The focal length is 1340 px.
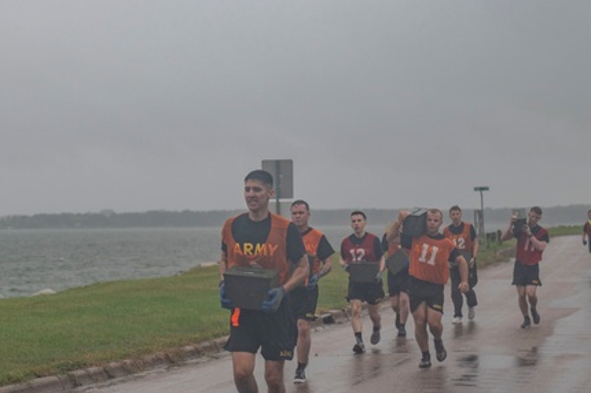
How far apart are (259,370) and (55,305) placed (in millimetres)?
10766

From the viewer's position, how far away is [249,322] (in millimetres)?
9937

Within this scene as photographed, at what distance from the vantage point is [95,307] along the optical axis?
80.6 ft

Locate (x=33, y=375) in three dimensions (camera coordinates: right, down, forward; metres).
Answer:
(-2.83, 1.94, 14.31)

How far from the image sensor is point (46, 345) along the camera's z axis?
1733 centimetres

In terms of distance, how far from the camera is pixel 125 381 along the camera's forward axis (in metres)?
15.0

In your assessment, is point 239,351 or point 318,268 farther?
point 318,268

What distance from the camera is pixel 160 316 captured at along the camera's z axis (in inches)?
875

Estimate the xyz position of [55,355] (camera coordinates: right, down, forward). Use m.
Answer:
(-2.92, 1.93, 16.14)

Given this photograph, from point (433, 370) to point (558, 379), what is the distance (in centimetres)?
162

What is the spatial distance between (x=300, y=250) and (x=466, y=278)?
11441 millimetres

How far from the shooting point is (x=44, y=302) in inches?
1045

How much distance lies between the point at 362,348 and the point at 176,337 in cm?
272

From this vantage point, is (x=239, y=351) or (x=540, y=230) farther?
(x=540, y=230)

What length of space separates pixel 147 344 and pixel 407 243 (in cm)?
367

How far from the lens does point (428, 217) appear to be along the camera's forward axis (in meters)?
17.4

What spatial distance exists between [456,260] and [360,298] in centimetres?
444

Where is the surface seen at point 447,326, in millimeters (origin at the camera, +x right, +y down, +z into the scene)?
(2446, 2112, 22088)

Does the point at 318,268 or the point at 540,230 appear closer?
the point at 318,268

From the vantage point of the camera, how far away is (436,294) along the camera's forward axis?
16.8 m

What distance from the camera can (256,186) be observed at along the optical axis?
9745mm

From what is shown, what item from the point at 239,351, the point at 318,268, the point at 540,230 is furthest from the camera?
the point at 540,230

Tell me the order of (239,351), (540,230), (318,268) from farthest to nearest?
(540,230) → (318,268) → (239,351)
